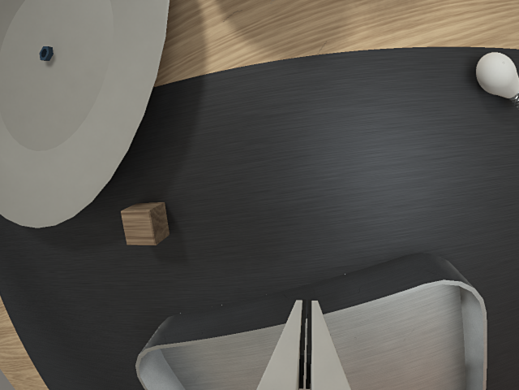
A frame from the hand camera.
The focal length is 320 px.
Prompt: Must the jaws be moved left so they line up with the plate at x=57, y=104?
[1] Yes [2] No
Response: [1]

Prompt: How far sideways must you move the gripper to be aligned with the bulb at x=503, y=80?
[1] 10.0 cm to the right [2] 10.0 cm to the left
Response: [1]

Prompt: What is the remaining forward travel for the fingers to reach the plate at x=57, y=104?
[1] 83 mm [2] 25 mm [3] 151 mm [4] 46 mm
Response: [4]

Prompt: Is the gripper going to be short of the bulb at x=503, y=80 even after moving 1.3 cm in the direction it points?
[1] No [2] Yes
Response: [2]

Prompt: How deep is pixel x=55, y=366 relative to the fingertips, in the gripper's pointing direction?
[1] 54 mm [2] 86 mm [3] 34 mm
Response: [1]

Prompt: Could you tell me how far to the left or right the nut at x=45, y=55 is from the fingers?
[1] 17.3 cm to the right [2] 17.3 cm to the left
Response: [2]

